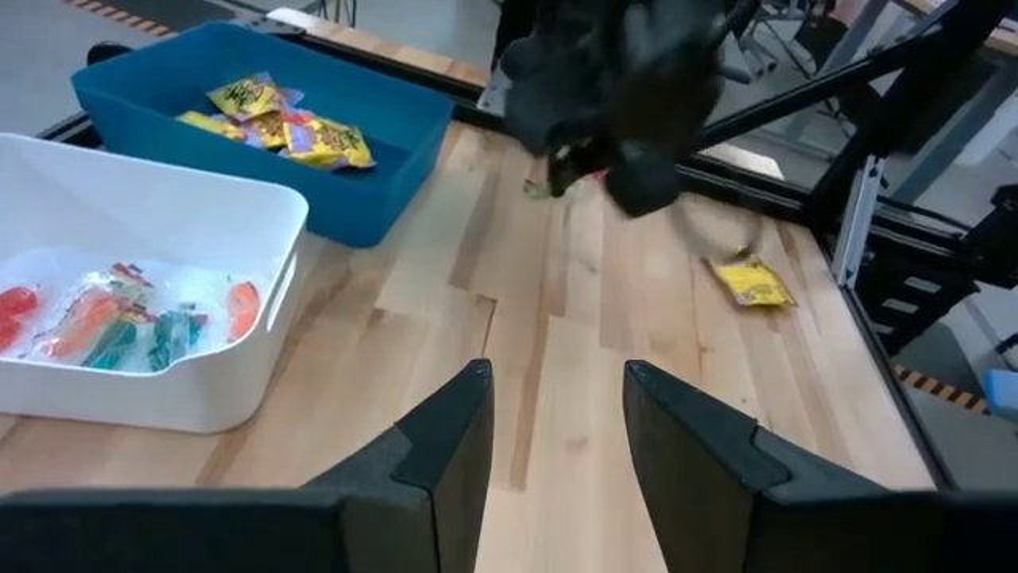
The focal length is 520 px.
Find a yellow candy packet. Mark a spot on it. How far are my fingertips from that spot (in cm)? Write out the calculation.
Where the fingertips would meet: pixel (561, 381), depth ≈ 11.0 cm
Yellow candy packet: pixel (245, 97), depth ≈ 50.4 cm
Ahead = object depth - fingertip depth = 50.4 - 11.0 = 39.4 cm
Right of the fingertips ≈ -27.4 cm
Down from the fingertips ≈ -21.0 cm
Distance = sqrt(ahead^2 + right^2 + down^2) = sqrt(39.4^2 + (-27.4)^2 + (-21.0)^2) = 52.4 cm
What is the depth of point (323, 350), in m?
0.345
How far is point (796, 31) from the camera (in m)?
3.978
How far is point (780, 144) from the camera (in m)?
3.261
